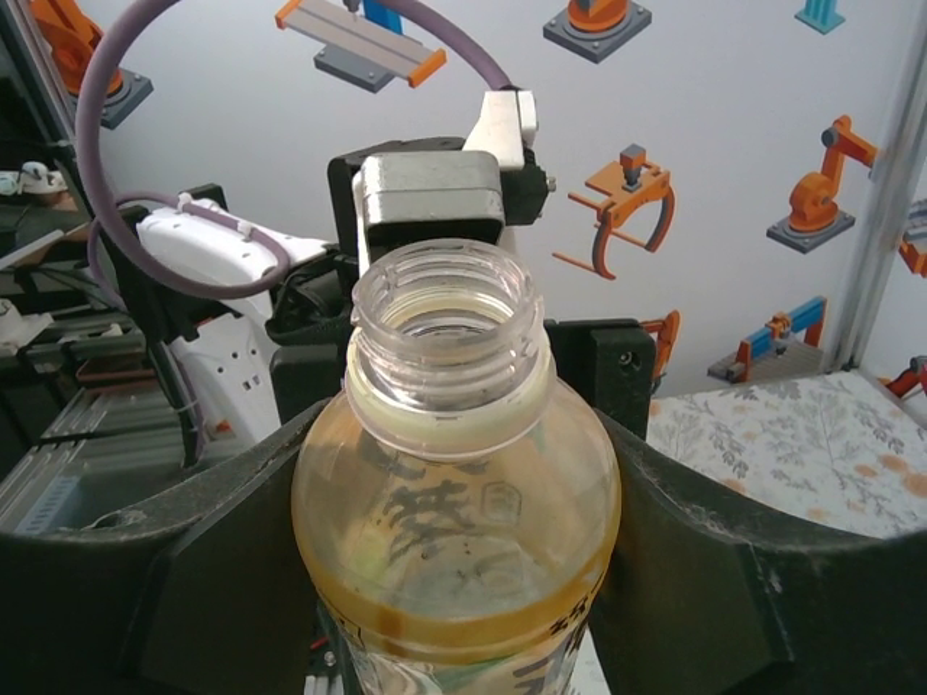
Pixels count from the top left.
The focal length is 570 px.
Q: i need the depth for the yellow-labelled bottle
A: 9.5 centimeters
